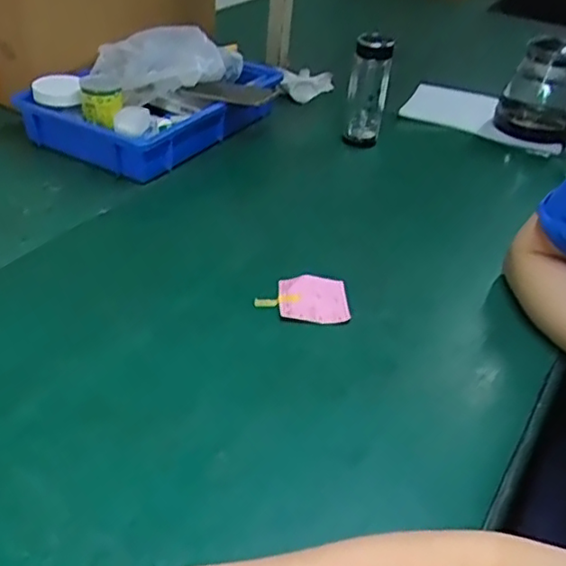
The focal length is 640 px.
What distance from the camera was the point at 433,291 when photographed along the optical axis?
2.721ft

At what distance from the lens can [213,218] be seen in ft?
3.18

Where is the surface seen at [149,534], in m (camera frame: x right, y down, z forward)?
(-0.112, 0.210, 0.528)

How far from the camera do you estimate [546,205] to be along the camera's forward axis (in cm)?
78.7

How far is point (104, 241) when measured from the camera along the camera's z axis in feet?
2.89

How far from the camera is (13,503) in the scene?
53.2 centimetres

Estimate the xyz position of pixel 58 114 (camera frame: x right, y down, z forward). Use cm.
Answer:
(-37.3, -28.0, 105.5)

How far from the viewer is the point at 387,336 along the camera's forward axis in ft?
2.47

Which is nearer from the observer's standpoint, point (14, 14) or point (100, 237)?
point (100, 237)

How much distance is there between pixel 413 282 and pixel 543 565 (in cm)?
49.7

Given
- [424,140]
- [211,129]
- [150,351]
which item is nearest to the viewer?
[150,351]

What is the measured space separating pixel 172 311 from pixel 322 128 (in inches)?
23.86

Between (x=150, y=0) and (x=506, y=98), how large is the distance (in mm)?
765

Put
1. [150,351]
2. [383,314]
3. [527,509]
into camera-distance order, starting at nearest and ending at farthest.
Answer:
[150,351] → [383,314] → [527,509]

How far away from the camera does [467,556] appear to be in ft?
1.25

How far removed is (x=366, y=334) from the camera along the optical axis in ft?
2.48

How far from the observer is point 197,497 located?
22.51 inches

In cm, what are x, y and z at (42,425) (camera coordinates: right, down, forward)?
(-22.8, 13.6, 59.8)

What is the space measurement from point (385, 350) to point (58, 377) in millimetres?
360

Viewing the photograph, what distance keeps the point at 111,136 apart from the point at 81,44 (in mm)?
315

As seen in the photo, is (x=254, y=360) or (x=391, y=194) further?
(x=391, y=194)

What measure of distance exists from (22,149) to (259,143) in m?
0.43

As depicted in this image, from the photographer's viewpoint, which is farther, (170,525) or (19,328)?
(19,328)
